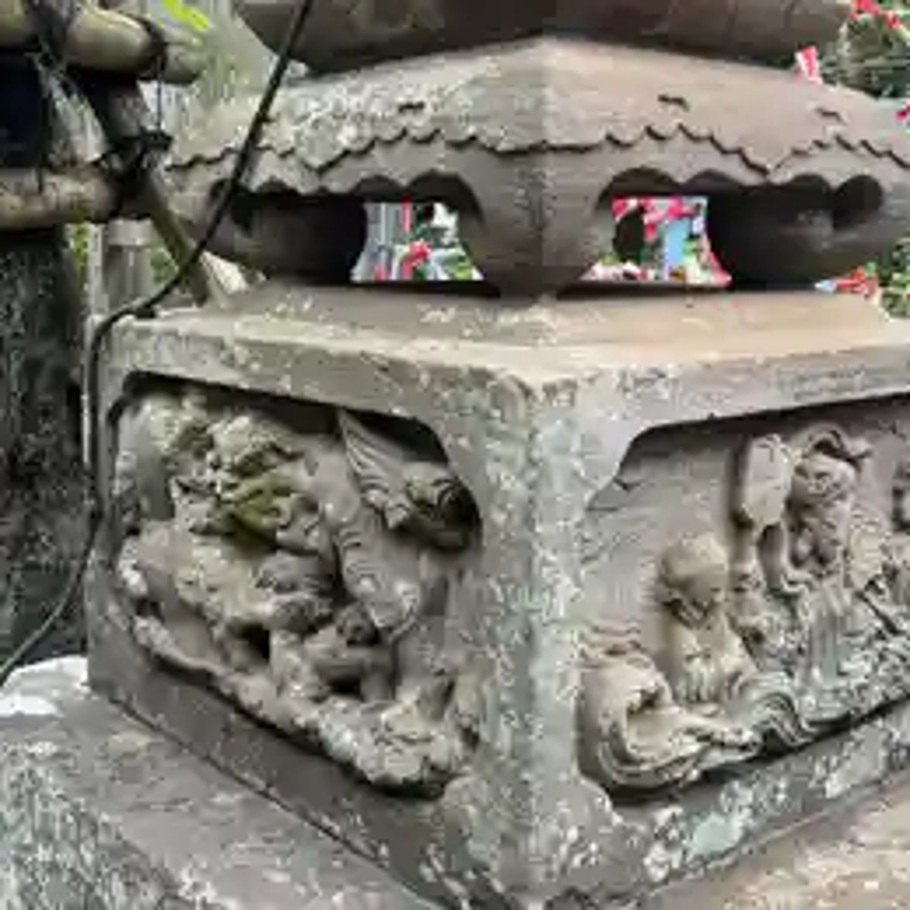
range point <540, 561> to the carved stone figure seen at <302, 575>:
0.26 meters
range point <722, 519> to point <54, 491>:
1.70 meters
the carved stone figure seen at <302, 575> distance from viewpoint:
1.37 meters
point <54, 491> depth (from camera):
2.82 meters
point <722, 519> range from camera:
1.34 meters
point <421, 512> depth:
1.26 meters
